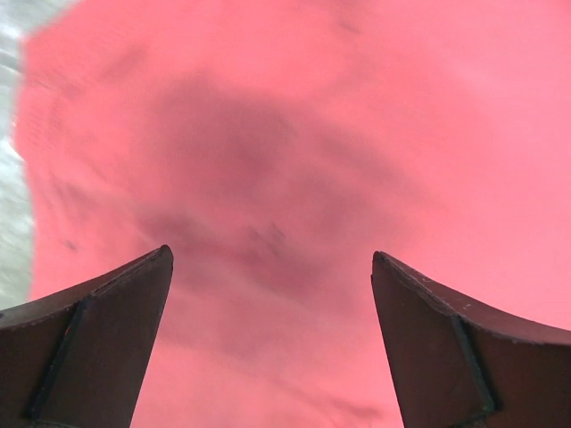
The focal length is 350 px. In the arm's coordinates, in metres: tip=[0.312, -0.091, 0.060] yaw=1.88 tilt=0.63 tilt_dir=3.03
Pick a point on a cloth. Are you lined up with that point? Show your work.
Cloth: pixel (280, 140)
Spot straight below the gripper: (248, 220)
Gap right in the picture ≈ 0.017 m
Gap up in the picture ≈ 0.045 m
Picture right, in the arm's axes = (cos(yaw), sin(yaw)) = (cos(1.88), sin(1.88)) = (-0.304, 0.953)
Picture up, in the arm's axes = (-sin(yaw), cos(yaw)) = (-0.953, -0.304)
Move = gap right × picture right + gap up × picture up = 0.017 × (-0.304, 0.953) + 0.045 × (-0.953, -0.304) = (-0.048, 0.003) m
Target = tip + move = (0.312, -0.091) + (-0.048, 0.003) = (0.264, -0.088) m
Length of the move = √((-0.048)² + 0.003²) = 0.048 m
Lined up (within 0.02 m)? 0.048 ≥ 0.02, so no
